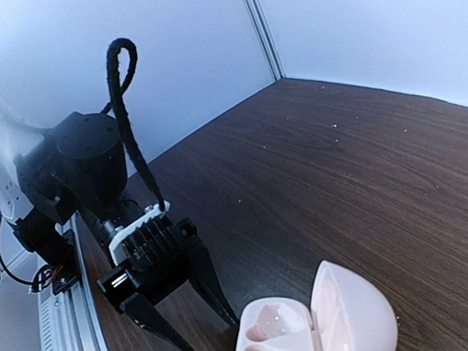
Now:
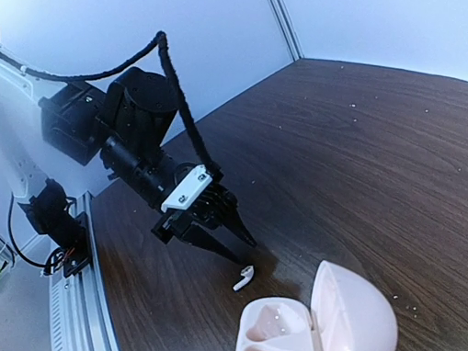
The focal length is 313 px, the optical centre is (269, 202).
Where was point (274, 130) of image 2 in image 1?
[258, 150]
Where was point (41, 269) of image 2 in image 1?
[29, 287]
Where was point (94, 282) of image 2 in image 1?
[84, 299]
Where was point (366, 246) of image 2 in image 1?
[350, 261]
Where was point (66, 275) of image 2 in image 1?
[55, 292]
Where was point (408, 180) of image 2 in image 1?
[388, 198]
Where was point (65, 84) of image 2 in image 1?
moved
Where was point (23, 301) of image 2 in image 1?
[11, 318]
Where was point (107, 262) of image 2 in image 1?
[96, 279]
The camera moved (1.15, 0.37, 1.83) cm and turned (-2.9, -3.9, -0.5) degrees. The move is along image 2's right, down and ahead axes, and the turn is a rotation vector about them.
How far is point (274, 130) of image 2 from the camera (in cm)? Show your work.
Same point in image 1: (258, 150)
Lens distortion: small
With the camera's turn undone = (258, 150) rotated by (2.9, 3.9, 0.5) degrees = (280, 134)
Disparity in x = 280 - 274 = 6 px, too small to triangulate
Depth ≈ 57.3 cm
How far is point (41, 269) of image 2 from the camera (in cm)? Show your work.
Same point in image 1: (29, 287)
Lens distortion: too large to triangulate
Depth ≈ 53.8 cm
